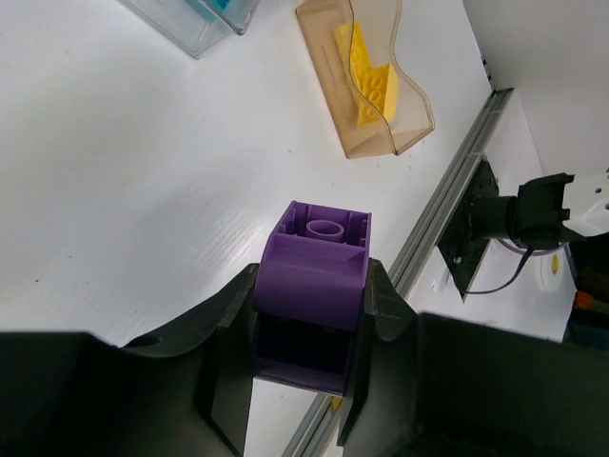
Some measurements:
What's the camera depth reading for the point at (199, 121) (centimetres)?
Around 28.8cm

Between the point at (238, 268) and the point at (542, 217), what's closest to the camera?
The point at (238, 268)

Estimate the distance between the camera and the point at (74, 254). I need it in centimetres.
Around 23.5cm

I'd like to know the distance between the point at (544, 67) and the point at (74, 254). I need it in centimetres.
Around 73.2cm

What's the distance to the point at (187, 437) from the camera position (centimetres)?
Around 6.7cm

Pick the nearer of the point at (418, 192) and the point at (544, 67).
The point at (418, 192)

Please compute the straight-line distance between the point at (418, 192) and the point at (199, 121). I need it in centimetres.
Around 30.6cm

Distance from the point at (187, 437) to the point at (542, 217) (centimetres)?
Around 50.4cm

